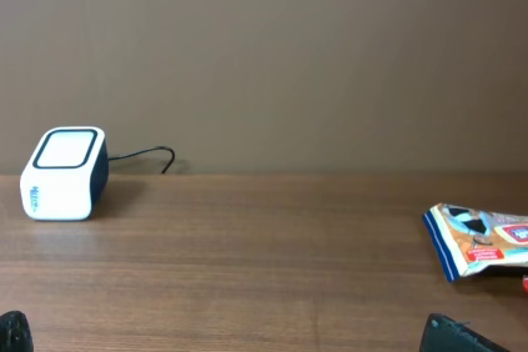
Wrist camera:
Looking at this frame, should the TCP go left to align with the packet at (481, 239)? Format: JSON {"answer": false}
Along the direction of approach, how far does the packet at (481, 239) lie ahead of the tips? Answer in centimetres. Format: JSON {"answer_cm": 27.3}
